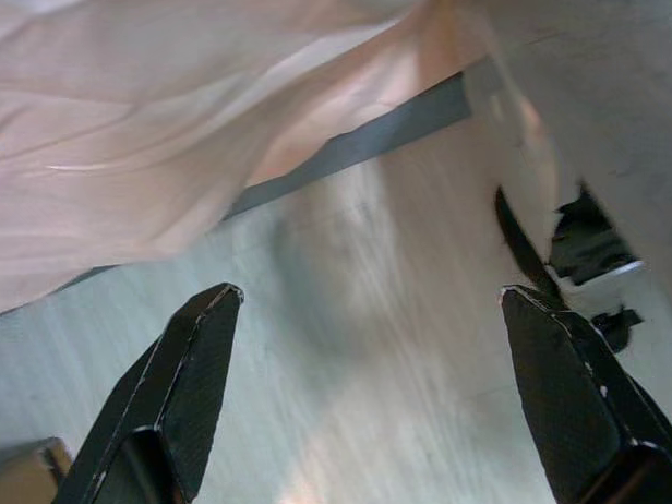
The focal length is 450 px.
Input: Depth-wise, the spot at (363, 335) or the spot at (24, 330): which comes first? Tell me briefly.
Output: The spot at (363, 335) is nearer the lens.
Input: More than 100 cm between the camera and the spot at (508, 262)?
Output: Nope.
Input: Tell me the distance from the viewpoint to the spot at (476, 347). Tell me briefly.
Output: Its depth is about 49.8 cm.
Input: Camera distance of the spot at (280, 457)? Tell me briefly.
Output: About 56.2 cm from the camera.
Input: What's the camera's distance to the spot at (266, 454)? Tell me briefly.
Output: I'd estimate 56.6 cm.
